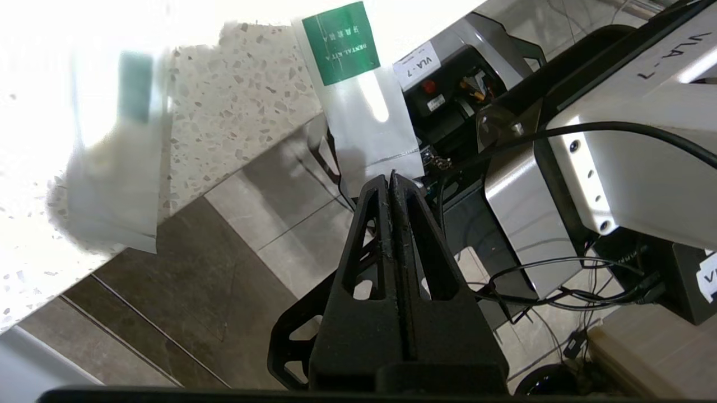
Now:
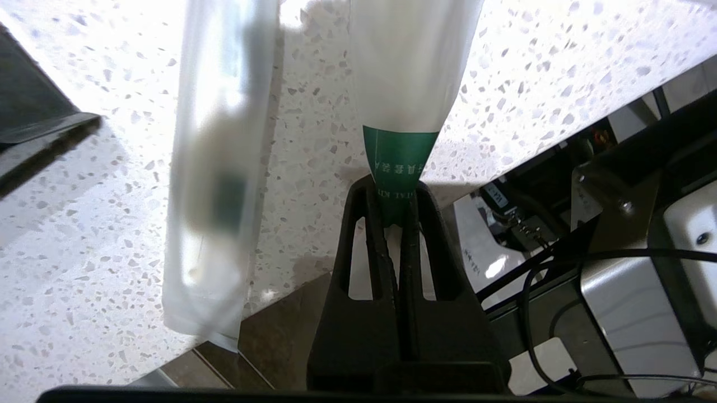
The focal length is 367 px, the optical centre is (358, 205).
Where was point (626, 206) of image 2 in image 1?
[517, 126]
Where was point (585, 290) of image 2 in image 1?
[489, 197]
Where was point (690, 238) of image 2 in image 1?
[566, 146]
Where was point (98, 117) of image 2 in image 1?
out of view
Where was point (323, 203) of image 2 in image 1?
[238, 85]
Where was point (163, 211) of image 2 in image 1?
[60, 97]
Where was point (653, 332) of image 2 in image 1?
[544, 232]
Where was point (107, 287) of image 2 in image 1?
out of view
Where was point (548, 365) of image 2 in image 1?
[465, 274]
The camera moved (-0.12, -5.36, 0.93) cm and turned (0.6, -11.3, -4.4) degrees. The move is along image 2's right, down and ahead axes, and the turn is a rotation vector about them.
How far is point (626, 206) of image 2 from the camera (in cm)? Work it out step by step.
Match in image 1: (517, 126)
Lens distortion: small
Corrected for the turn = (517, 126) rotated by (-0.6, 11.3, 4.4) degrees = (618, 138)
Parallax in y = 138 - 206 = -68 px
Pixels from centre = 138 - 205 = -67 px
Depth = (focal length * move down - pixels from centre * move ahead) / parallax = (367 * (-5.36) - (-67) * 0.93) / (-68) = (-1967.12 - (-62.31)) / (-68) = -1904.81 / (-68) = 28.0 cm
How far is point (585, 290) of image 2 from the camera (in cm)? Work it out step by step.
Match in image 1: (489, 197)
Lens distortion: small
Corrected for the turn = (489, 197) rotated by (-0.6, 11.3, 4.4) degrees = (578, 214)
Parallax in y = 214 - 290 = -76 px
Pixels from centre = 214 - 205 = 9 px
Depth = (focal length * move down - pixels from centre * move ahead) / parallax = (367 * (-5.36) - 9 * 0.93) / (-76) = (-1967.12 - 8.37) / (-76) = -1975.49 / (-76) = 26.0 cm
